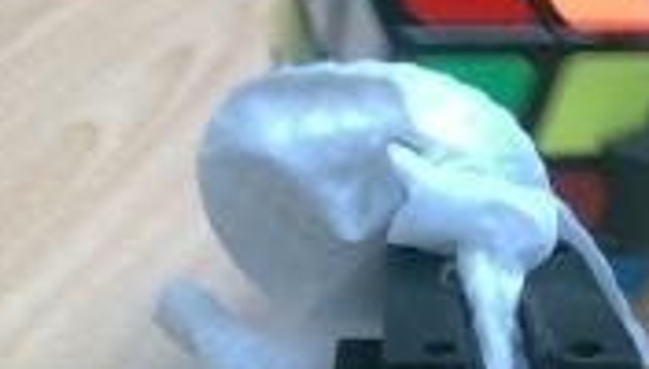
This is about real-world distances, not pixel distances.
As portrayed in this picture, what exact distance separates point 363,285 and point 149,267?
0.423 feet

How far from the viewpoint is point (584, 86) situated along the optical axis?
9.3 cm

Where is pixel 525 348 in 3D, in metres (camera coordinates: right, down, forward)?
(0.023, 0.018, 0.087)

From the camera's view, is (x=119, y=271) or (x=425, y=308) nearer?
(x=425, y=308)

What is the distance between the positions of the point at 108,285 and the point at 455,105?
0.160 m

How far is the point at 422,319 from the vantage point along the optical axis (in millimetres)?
85

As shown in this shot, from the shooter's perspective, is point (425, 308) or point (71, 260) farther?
point (71, 260)

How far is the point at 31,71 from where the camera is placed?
28.3 centimetres

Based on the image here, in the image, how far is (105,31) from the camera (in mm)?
300

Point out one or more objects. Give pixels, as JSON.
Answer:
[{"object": "crumpled white tissue", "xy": [377, 175]}]

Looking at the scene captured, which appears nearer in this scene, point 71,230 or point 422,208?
point 422,208

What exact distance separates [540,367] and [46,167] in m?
0.203

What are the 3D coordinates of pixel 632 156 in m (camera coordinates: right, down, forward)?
(0.038, -0.003, 0.096)

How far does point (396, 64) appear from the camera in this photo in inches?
3.65

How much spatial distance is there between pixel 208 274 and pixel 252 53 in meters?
0.101

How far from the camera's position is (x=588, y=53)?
90mm

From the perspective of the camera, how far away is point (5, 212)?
0.782 feet

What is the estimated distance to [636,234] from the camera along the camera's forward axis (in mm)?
99
